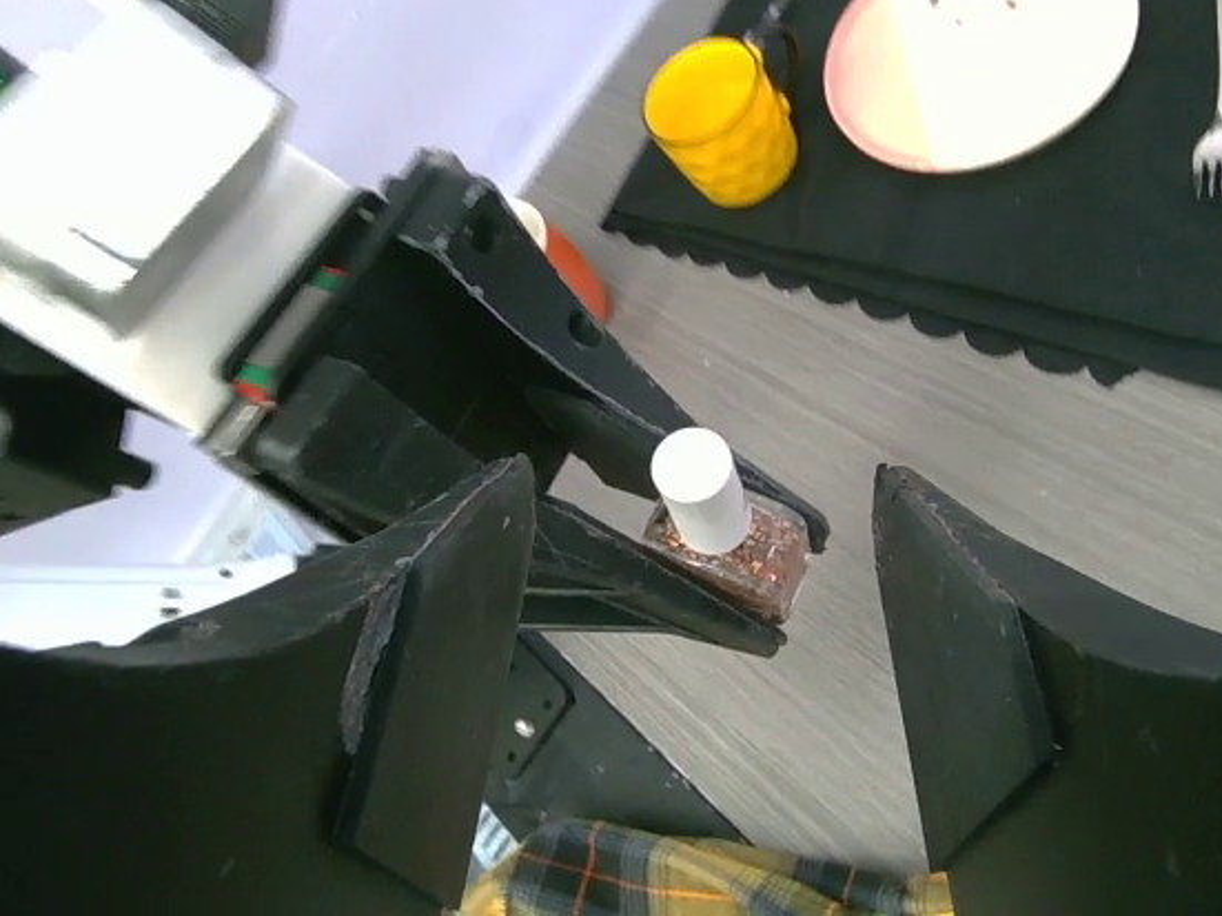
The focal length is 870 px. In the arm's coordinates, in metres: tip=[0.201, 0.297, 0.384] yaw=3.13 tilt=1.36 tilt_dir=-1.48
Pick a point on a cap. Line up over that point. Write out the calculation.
Cap: pixel (693, 462)
Spot straight below the gripper: (1022, 707)
Error right in the image ≈ -0.008 m
Error up in the image ≈ 0.010 m
Image right, in the arm's axes = (cos(yaw), sin(yaw)) = (cos(3.13), sin(3.13)) = (-1.000, 0.012)
Image up, in the arm's axes = (-sin(yaw), cos(yaw)) = (-0.012, -1.000)
Move = error right × image right + error up × image up = -0.008 × (-1.000, 0.012) + 0.010 × (-0.012, -1.000) = (0.008, -0.010) m
Goal = tip + move = (0.201, 0.297) + (0.008, -0.010) = (0.209, 0.287) m
Distance to move = √(0.008² + (-0.010)²) = 0.013 m
Lined up before the move (within 0.02 m)? 0.013 < 0.02, so yes
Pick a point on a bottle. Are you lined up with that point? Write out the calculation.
Bottle: pixel (721, 533)
Spot straight below the gripper: (1022, 707)
Error right in the image ≈ -0.010 m
Error up in the image ≈ 0.002 m
Image right, in the arm's axes = (cos(yaw), sin(yaw)) = (cos(3.13), sin(3.13)) = (-1.000, 0.012)
Image up, in the arm's axes = (-sin(yaw), cos(yaw)) = (-0.012, -1.000)
Move = error right × image right + error up × image up = -0.010 × (-1.000, 0.012) + 0.002 × (-0.012, -1.000) = (0.010, -0.002) m
Goal = tip + move = (0.201, 0.297) + (0.010, -0.002) = (0.211, 0.295) m
Distance to move = √(0.010² + (-0.002)²) = 0.010 m
Lined up (within 0.02 m)? 0.010 < 0.02, so yes
